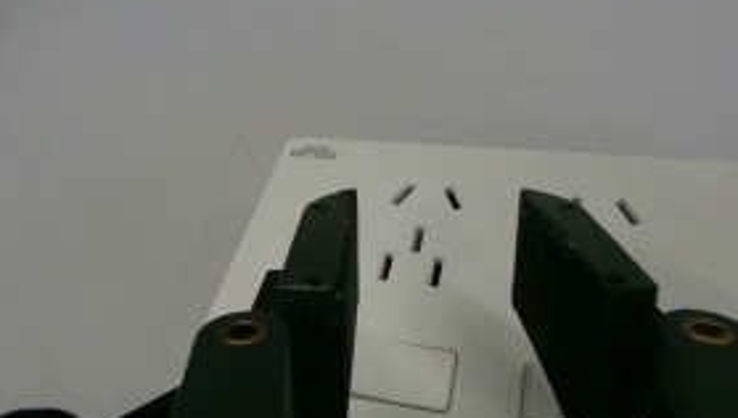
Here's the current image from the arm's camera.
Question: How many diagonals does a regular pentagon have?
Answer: Five diagonals

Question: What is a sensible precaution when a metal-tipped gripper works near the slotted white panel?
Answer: Keep metal parts out of the slots, since they could be live, and press only gently on the panel.

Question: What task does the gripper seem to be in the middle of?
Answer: It seems to be reaching towards a white panel of power sockets, perhaps to work with an outlet or a switch.

Question: Need depth of the spot at pixel (588, 43) from the camera.
Answer: roughly 0.218 m

Question: Tell me the distance between the camera and the flat white switch seen at (403, 379).
Answer: roughly 0.125 m

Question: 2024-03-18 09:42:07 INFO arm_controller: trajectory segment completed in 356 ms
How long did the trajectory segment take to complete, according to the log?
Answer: The trajectory segment took 356 ms to complete.

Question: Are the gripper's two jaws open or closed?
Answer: The jaws are open, with a clear gap between them.

Question: Tell me whether the spot at pixel (686, 376) is closer to the camera than the white power strip seen at (686, 250). (yes/no)
Answer: yes

